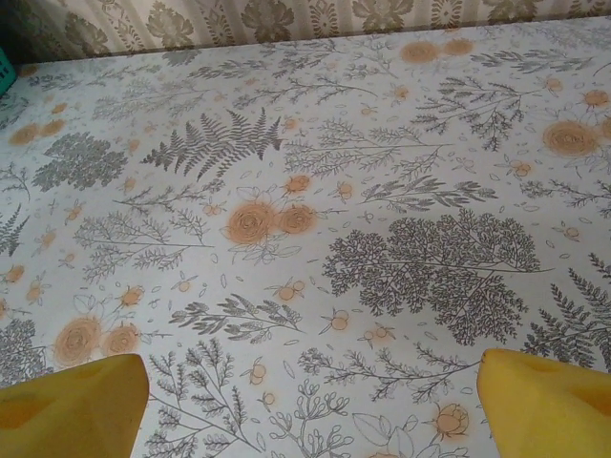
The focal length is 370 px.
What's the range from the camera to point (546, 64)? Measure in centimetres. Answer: 36.0 cm
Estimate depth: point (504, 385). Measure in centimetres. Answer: 8.2 cm
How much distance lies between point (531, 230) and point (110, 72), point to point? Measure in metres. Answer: 0.548 m
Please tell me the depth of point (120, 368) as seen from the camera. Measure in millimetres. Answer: 83 mm
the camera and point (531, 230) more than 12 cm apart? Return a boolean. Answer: true
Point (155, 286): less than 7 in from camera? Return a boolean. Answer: false
